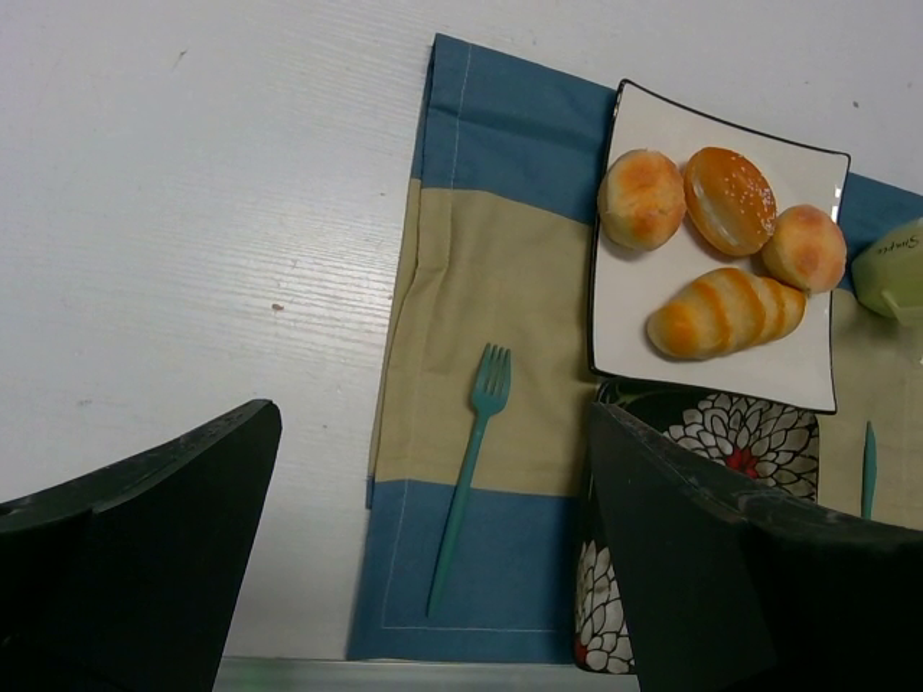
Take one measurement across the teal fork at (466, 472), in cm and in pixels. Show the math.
Physical size ≈ 17.8 cm
Opposite edges: (426, 614), (503, 348)
Size in pixels = √((503 − 426)² + (614 − 348)²) = 277 px
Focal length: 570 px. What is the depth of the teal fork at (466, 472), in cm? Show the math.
Depth = focal length × physical size ÷ size in pixels = 570 × 17.8 ÷ 277 = 36.6 cm
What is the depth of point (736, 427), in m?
0.415
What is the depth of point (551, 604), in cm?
37.7
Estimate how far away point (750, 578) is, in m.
0.067
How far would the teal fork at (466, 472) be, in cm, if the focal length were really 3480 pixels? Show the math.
Depth = focal length × physical size ÷ size in pixels = 3480 × 17.8 ÷ 277 = 223.6 cm
